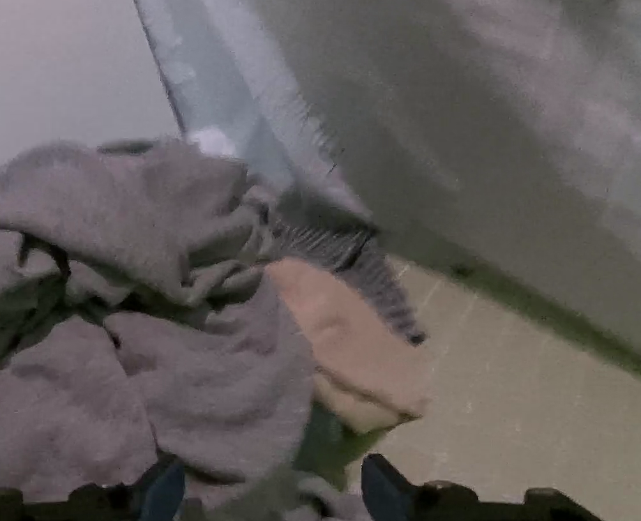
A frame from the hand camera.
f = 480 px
Query: Is the spot at pixel (550, 18) farther from the camera than the spot at pixel (18, 453), or is it the other way around?
Result: the spot at pixel (550, 18)
Query: Report the depth value at the spot at pixel (296, 28).
Result: 419 millimetres
Query: From where this photo was taken, how far away is the spot at pixel (391, 509)?
Result: 99 millimetres
Query: Estimate the distance between the camera and the spot at pixel (295, 221).
Result: 551 millimetres
Query: Where along the depth axis is the spot at pixel (328, 458), counting from the camera?
Result: 304 millimetres
Query: So how far away from us is the spot at pixel (35, 249) in this picture?
Result: 199 millimetres
